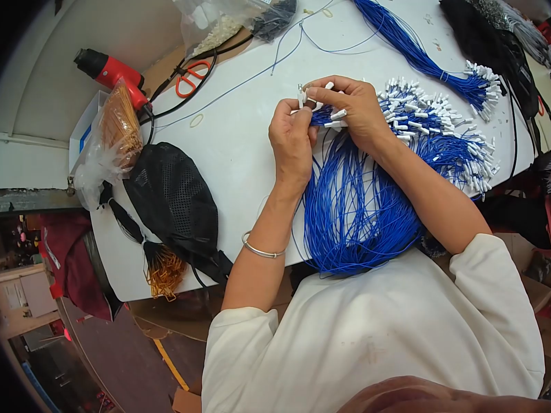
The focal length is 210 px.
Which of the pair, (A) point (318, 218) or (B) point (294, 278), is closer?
(A) point (318, 218)

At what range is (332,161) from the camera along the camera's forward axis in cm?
30.3

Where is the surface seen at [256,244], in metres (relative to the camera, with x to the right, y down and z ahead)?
(-0.026, 0.052, 0.286)

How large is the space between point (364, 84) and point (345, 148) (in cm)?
10.4

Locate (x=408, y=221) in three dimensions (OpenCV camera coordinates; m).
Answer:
(0.195, 0.021, 0.269)

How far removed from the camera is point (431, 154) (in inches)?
9.98

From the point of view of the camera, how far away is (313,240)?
31.6cm

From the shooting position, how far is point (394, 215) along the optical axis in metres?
0.273

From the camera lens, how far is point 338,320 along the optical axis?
0.208m

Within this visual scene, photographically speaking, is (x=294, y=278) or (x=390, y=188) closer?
(x=390, y=188)

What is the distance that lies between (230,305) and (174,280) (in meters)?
0.137

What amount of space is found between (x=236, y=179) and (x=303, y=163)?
0.139 m

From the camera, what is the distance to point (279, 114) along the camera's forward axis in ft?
0.852

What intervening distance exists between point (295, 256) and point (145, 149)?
37.2 centimetres

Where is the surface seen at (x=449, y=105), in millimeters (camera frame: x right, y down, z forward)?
(287, -176, 236)

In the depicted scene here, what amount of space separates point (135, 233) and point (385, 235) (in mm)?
478

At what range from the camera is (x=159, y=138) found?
1.294ft

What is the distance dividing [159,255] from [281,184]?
270 millimetres

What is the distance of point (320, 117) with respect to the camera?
26.3 centimetres

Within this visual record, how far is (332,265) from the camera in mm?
312

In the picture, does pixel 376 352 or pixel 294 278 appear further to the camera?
pixel 294 278

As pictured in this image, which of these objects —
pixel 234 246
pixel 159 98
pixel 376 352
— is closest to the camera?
pixel 376 352

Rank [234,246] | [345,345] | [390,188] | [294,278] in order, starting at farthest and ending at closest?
[294,278]
[234,246]
[390,188]
[345,345]
